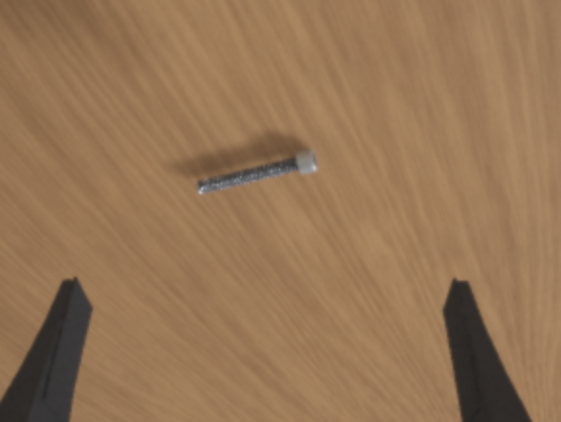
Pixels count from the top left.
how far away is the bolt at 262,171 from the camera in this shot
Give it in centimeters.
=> 14.9 cm
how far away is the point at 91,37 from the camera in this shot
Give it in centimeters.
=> 12.4 cm
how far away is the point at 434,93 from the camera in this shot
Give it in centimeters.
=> 13.4 cm
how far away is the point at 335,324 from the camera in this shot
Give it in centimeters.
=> 21.1 cm
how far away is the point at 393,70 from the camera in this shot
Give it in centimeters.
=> 12.9 cm
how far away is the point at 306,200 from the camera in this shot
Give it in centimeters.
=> 16.2 cm
